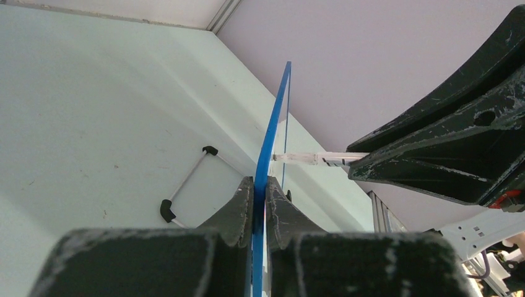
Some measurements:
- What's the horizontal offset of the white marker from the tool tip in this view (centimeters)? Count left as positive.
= -4.2
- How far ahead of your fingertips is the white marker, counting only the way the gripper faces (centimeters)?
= 3.0
